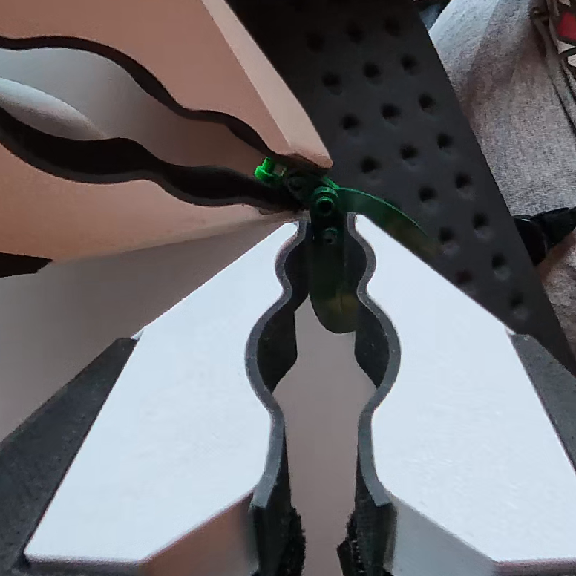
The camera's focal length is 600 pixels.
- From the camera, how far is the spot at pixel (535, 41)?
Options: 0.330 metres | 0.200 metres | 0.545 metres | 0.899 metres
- 0.330 metres
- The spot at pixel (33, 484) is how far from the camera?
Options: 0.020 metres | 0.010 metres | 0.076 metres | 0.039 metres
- 0.076 metres
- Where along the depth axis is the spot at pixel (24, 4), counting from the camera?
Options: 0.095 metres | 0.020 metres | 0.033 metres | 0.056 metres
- 0.095 metres
